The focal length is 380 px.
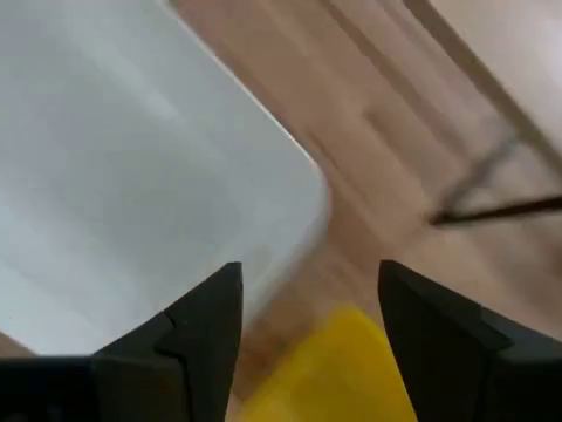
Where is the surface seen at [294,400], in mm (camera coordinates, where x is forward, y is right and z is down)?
(280, 10, 140)

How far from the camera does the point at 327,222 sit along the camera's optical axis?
30.2 centimetres

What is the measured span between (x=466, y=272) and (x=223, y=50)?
27.1 cm

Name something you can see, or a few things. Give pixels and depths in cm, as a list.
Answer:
- white basket [73, 152]: 27.5 cm
- yellow basket [336, 359]: 28.9 cm

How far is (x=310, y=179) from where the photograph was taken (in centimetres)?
30.4

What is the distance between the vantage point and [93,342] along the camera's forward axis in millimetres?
261

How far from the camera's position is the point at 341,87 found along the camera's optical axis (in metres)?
0.319

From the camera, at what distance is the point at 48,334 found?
0.257 meters

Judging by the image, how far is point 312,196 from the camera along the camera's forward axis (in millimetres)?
302

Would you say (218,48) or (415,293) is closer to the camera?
(415,293)

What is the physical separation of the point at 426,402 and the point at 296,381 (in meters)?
0.221

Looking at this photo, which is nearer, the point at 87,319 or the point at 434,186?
the point at 87,319

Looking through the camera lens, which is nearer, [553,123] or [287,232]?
[287,232]

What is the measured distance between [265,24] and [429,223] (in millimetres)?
214

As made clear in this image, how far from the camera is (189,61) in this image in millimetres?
297

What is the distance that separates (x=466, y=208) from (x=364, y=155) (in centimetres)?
10.1

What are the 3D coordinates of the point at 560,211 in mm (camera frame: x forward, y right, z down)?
(341, 254, 1)

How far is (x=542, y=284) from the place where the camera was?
0.329 m
